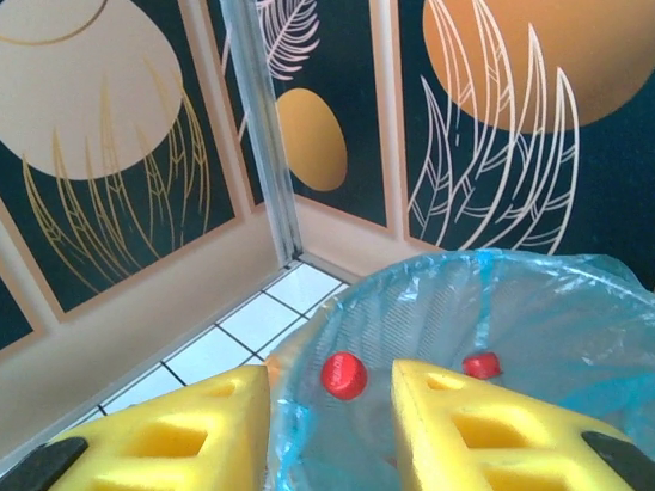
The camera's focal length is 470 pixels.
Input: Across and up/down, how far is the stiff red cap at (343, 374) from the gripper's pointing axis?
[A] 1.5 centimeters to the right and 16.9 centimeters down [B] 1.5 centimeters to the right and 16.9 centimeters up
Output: A
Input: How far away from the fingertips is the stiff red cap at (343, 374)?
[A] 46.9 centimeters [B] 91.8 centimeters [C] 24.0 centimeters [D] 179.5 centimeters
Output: C
